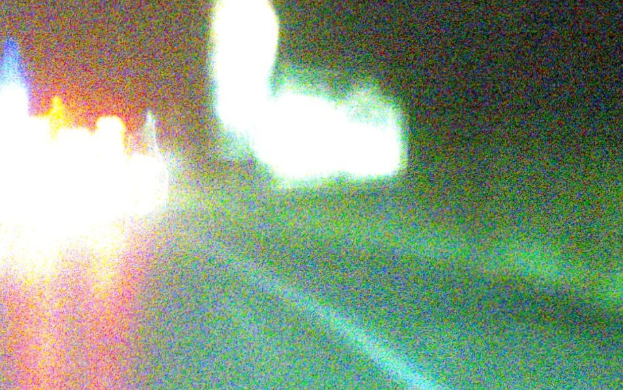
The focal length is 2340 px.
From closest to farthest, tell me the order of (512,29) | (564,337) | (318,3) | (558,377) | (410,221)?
1. (558,377)
2. (564,337)
3. (410,221)
4. (318,3)
5. (512,29)

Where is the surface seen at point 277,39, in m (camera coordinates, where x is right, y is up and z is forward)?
(-0.60, 2.73, 41.43)

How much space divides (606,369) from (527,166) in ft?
53.6

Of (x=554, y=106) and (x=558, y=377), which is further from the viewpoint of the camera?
(x=554, y=106)

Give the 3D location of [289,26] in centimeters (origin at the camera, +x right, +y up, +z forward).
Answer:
(-38, 296, 4147)

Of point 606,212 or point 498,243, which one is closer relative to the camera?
point 606,212

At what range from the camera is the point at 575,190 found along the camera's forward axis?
2970cm

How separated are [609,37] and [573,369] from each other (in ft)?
61.3

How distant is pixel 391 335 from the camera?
17734 mm

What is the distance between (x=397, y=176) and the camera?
3801 cm

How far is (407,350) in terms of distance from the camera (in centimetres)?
1559

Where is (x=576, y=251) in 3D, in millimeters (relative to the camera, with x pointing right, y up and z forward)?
(3171, -675, 28290)

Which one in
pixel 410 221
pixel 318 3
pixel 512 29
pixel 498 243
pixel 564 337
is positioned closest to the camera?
pixel 564 337

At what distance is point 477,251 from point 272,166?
730 centimetres

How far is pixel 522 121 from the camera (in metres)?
33.1

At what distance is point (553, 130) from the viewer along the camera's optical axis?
3300 cm

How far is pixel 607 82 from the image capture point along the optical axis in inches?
1287

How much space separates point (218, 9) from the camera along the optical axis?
136 ft

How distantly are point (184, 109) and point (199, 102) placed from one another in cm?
30

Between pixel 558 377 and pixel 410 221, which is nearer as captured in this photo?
pixel 558 377

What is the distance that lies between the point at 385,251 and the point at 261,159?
612 cm

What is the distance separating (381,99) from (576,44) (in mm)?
4931

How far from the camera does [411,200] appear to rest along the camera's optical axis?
38.5m
